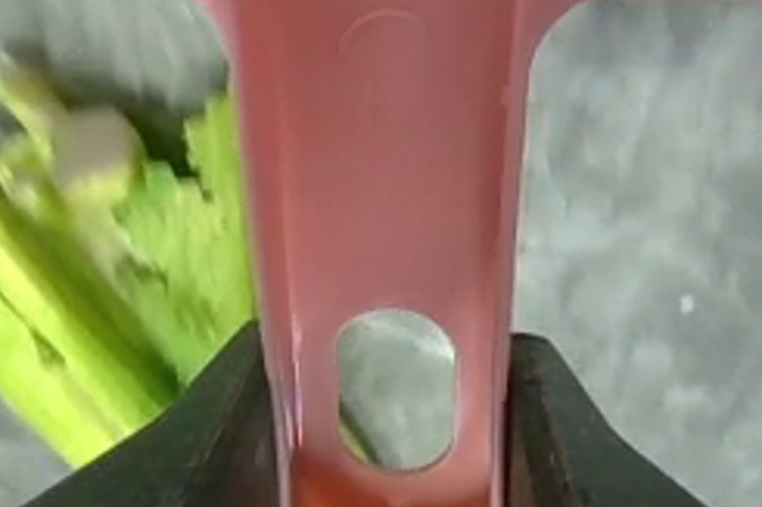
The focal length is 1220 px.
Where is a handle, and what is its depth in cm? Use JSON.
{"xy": [377, 48], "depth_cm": 10.7}
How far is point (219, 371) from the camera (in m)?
0.124
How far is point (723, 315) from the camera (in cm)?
22.5
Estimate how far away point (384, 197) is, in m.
0.113
